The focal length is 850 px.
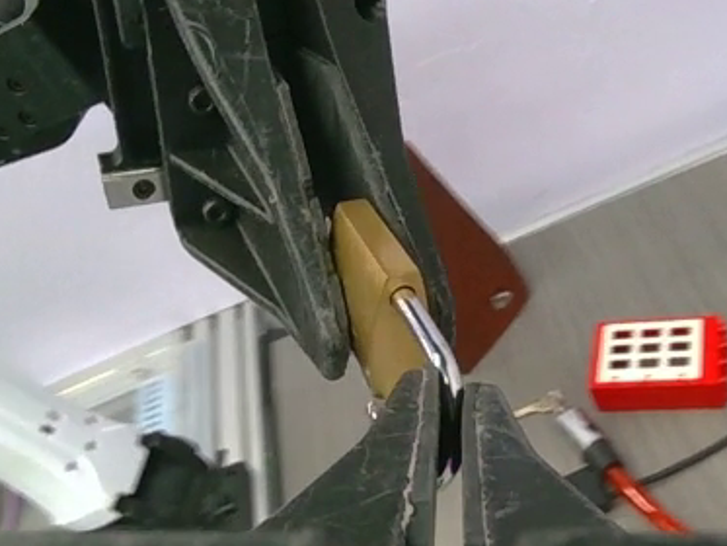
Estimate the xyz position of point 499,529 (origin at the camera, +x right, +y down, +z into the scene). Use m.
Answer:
(0.013, 0.025, 0.079)

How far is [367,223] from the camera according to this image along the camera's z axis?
180 millimetres

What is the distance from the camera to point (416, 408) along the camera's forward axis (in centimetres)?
12.2

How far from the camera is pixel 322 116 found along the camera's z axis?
19.5cm

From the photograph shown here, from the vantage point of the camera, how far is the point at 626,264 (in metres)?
0.72

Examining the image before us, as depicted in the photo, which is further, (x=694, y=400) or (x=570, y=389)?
(x=570, y=389)

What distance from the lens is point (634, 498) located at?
555mm

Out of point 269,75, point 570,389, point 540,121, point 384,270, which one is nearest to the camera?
point 384,270

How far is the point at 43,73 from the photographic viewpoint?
297 mm

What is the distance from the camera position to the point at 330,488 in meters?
0.09

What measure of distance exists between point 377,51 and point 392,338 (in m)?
0.07

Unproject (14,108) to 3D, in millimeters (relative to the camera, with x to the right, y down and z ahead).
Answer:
(-119, -57, 310)

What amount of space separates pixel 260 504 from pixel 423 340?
587 mm

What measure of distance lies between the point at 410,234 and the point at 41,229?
712 mm

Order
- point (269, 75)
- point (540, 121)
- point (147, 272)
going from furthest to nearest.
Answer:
point (147, 272) > point (540, 121) > point (269, 75)

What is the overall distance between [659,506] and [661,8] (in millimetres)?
457

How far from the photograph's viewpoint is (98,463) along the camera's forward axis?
55.1 centimetres

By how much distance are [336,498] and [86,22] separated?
248 millimetres

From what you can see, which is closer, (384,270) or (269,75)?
(384,270)

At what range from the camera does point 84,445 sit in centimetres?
55.1

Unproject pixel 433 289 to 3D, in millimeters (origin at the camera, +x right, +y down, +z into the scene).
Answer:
(15, 4, 180)

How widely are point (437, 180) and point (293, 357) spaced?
26.1 centimetres

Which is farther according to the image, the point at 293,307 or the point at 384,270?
the point at 293,307
